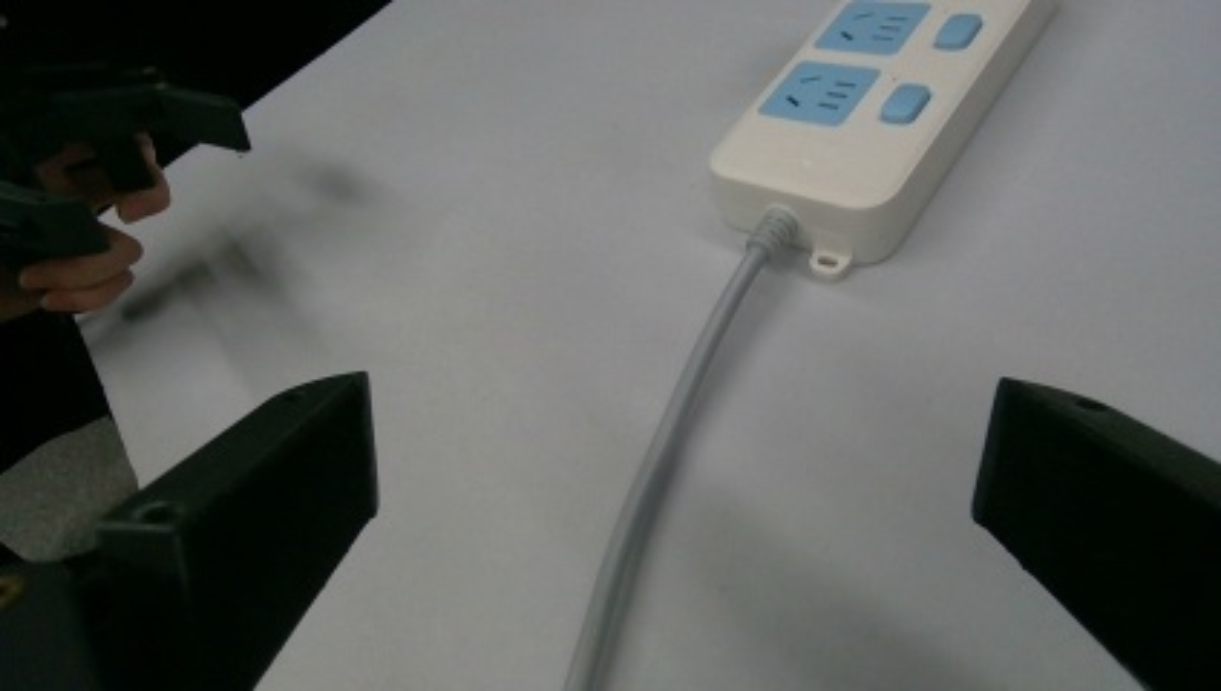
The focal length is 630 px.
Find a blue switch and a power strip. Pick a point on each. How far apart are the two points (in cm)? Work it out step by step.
Blue switch: at (960, 30), depth: about 22.5 cm
Power strip: at (842, 148), depth: about 21.3 cm
Gap in the image plane: about 6.7 cm
Depth gap = 22.5 - 21.3 = 1.2 cm
Straight-line distance = sqrt(gap in the image plane^2 + depth gap^2) = sqrt(6.7^2 + 1.2^2) = 6.8 cm
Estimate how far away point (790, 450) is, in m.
0.188
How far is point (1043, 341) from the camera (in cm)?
17.9
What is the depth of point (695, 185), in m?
0.269
